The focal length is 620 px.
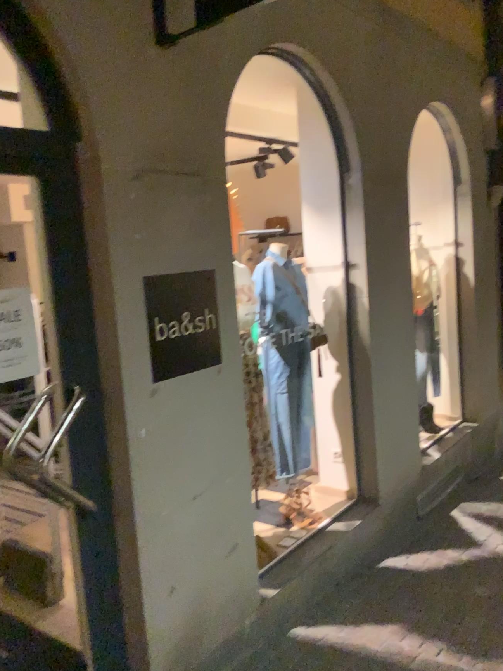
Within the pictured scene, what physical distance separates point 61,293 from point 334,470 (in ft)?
7.85

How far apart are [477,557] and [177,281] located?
2526 mm

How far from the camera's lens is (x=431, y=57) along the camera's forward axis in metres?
4.51

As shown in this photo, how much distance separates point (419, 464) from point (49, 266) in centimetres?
329

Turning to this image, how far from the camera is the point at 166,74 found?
233 cm

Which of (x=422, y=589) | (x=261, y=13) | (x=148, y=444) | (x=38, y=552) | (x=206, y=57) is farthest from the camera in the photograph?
(x=38, y=552)

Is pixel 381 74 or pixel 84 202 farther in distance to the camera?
pixel 381 74

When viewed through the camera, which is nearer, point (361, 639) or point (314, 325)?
point (361, 639)

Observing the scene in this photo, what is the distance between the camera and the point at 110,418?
223cm

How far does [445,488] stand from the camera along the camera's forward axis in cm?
479

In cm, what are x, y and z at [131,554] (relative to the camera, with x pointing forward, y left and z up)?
(228, 44, -80)

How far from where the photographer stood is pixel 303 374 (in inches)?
141

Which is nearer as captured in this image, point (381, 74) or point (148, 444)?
point (148, 444)

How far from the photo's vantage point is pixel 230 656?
2.70 meters

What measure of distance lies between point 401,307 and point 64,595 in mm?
2567

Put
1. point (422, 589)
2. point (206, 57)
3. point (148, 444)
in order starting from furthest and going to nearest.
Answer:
point (422, 589) > point (206, 57) > point (148, 444)

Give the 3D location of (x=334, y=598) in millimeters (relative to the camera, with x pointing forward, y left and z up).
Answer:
(3218, -428, -1350)

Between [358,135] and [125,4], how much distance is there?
181 centimetres

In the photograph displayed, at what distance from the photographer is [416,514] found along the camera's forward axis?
437 cm

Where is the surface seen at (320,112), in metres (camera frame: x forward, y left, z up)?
(3.58, -0.40, 1.30)

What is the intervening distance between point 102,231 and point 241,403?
1.13 m

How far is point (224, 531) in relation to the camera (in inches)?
106

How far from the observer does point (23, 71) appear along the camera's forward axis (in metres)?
2.12
